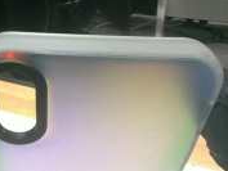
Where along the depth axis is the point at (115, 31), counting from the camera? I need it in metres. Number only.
2.059
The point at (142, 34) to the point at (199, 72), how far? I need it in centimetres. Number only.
200.4
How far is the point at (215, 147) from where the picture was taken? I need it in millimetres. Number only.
95
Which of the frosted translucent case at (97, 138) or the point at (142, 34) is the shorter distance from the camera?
frosted translucent case at (97, 138)
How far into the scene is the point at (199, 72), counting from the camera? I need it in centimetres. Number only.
7.4
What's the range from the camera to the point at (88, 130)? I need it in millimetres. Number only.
80
